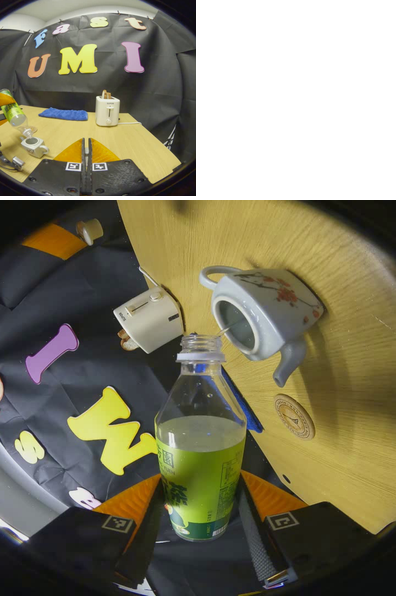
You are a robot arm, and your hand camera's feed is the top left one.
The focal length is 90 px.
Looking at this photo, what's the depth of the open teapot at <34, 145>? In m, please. about 0.149 m
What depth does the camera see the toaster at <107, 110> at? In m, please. about 0.442 m
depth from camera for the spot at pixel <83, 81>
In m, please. about 0.664 m
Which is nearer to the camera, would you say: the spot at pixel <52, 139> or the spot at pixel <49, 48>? the spot at pixel <52, 139>
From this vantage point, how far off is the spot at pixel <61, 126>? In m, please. about 0.421 m
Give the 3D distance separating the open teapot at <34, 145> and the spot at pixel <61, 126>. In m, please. about 0.276 m
